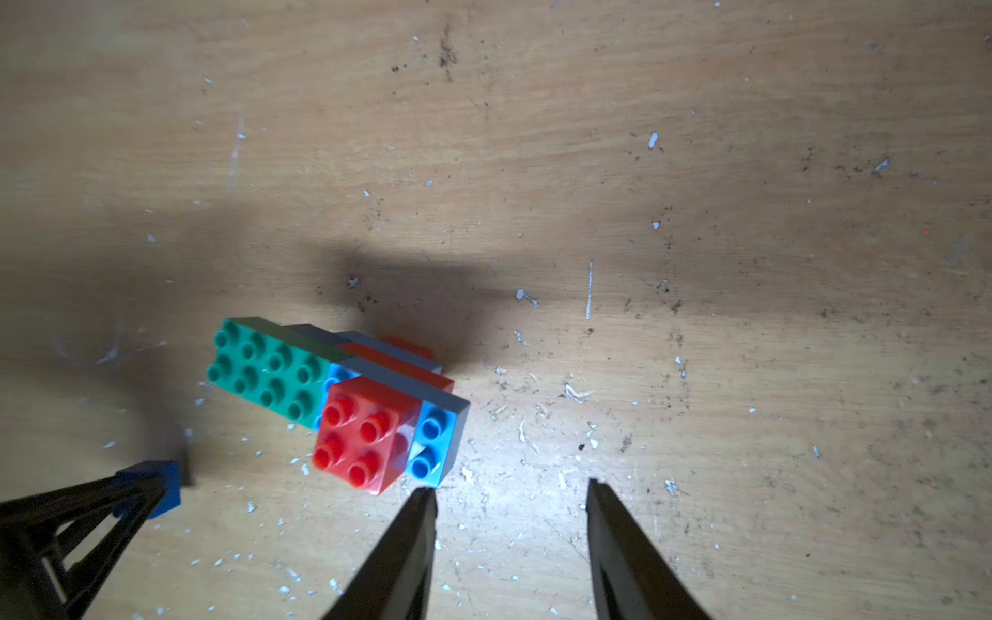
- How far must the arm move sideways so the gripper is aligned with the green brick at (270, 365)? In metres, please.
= left 0.106
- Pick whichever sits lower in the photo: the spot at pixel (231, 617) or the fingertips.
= The spot at pixel (231, 617)
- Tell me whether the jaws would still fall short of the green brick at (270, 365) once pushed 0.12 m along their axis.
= No
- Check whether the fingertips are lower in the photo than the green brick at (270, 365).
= Yes
